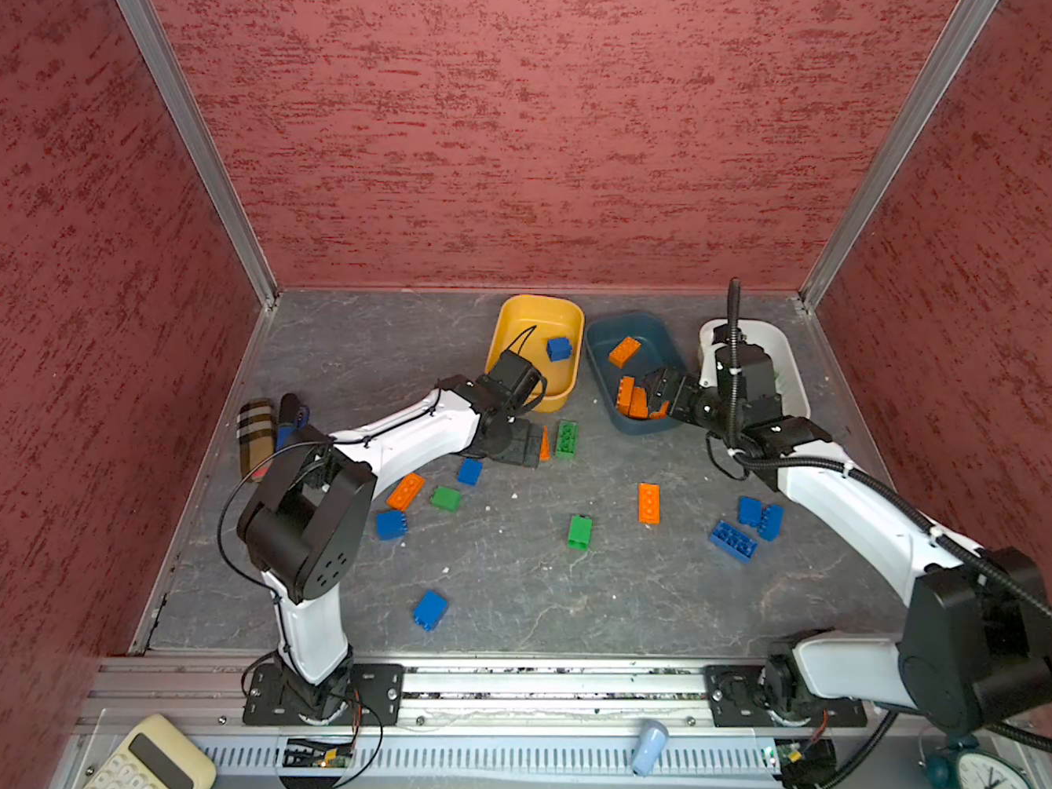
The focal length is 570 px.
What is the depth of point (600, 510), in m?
0.926
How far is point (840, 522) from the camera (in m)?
0.537
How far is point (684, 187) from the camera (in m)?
1.064
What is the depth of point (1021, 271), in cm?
76.0
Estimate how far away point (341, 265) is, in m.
1.220
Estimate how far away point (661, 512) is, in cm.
92.2
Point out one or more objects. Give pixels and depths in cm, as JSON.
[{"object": "blue lego", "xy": [430, 607], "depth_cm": 83.3}, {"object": "blue lego pair", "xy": [768, 520], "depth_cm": 89.7}, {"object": "green lego upside down", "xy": [568, 431], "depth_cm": 100.3}, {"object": "blue lego", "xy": [391, 524], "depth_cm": 88.9}, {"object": "plaid checkered pouch", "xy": [256, 422], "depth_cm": 99.1}]
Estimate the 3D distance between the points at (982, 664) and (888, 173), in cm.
87.8
